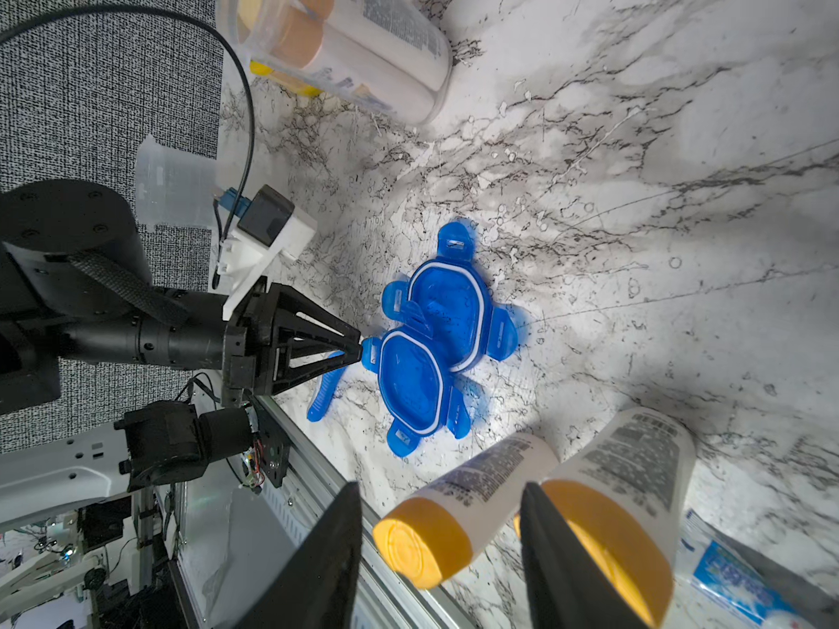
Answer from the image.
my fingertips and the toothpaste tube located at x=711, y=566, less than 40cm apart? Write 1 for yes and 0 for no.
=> 1
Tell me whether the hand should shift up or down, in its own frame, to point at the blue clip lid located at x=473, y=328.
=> down
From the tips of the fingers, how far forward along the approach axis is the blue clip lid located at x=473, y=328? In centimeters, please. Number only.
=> 15.9
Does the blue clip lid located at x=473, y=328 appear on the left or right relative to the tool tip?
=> right
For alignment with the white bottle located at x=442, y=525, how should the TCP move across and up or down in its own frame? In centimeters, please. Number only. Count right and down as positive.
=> -0.1, 5.3
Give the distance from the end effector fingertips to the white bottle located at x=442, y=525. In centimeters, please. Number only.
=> 6.0
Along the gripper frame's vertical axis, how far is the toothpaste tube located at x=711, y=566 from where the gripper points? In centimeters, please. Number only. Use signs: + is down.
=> 8.6
